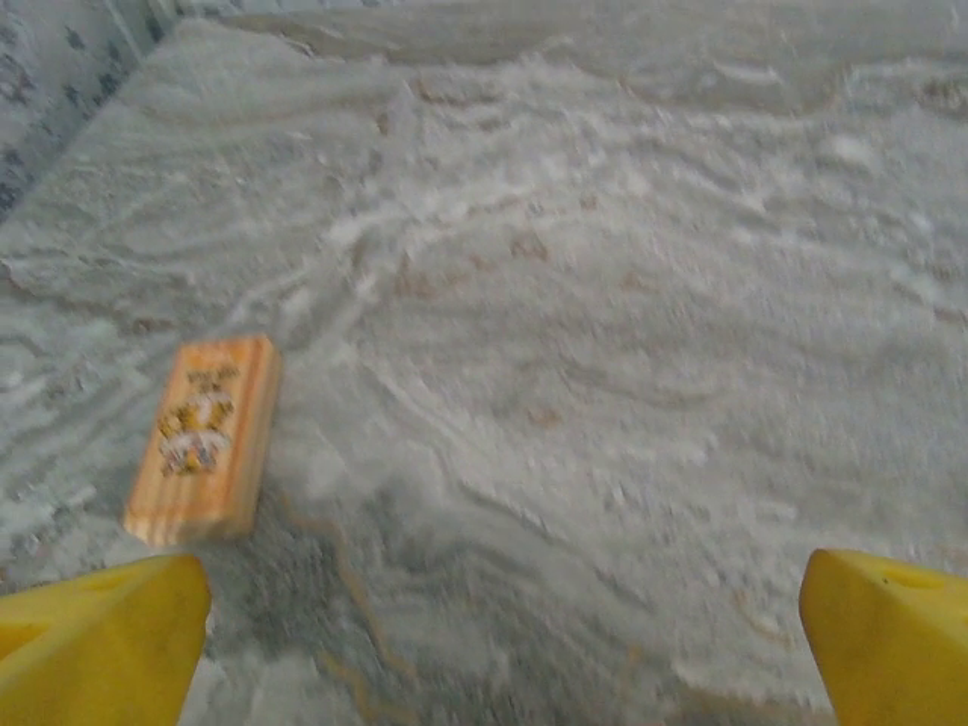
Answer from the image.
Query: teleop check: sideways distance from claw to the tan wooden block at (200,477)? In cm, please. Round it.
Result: left 8 centimetres
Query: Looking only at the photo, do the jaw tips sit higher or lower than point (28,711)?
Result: higher
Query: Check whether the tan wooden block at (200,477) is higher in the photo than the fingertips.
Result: yes
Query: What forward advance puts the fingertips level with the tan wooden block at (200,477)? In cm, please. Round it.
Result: roughly 6 centimetres
